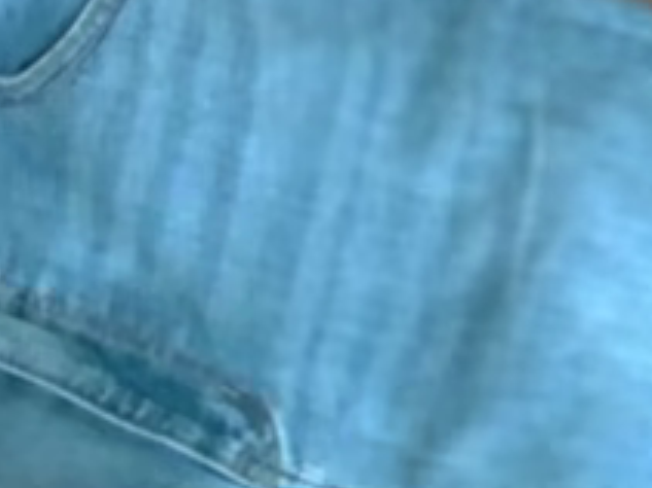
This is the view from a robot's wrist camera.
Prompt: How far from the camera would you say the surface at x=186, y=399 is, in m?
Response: About 0.34 metres

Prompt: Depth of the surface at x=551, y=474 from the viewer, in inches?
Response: About 15 inches

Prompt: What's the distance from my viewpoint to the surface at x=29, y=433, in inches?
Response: About 13 inches

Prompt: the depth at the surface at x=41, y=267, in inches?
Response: About 13 inches

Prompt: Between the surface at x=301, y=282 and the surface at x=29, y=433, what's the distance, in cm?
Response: About 11 centimetres

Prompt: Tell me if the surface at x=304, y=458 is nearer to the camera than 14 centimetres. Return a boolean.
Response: False

